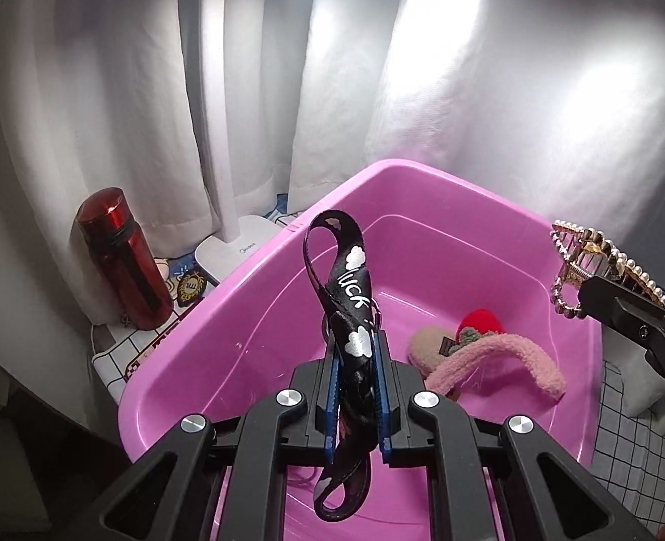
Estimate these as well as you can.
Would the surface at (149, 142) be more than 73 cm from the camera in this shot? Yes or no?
No

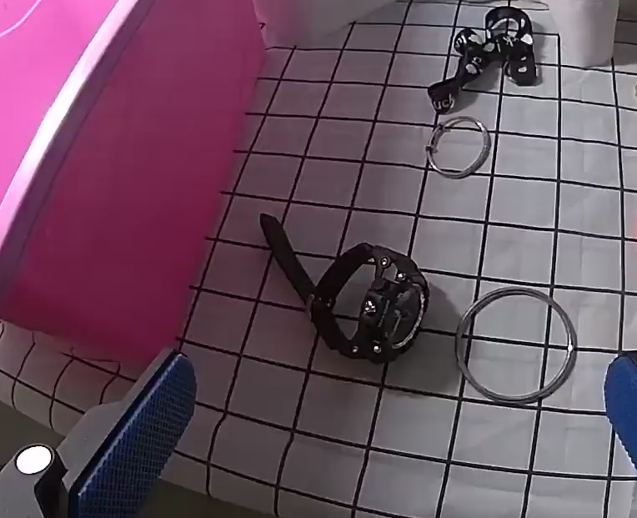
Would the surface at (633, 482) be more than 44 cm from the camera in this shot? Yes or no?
No

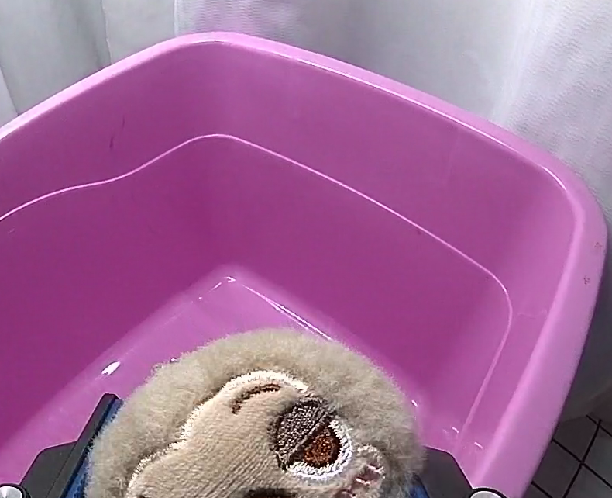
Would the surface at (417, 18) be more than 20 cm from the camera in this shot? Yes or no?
Yes

